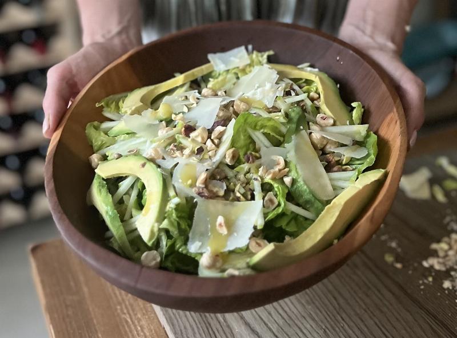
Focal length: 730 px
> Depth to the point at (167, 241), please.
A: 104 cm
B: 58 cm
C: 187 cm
B
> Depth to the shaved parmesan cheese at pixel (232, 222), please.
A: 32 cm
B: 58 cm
B
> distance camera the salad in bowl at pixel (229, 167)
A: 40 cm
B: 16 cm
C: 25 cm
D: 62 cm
D
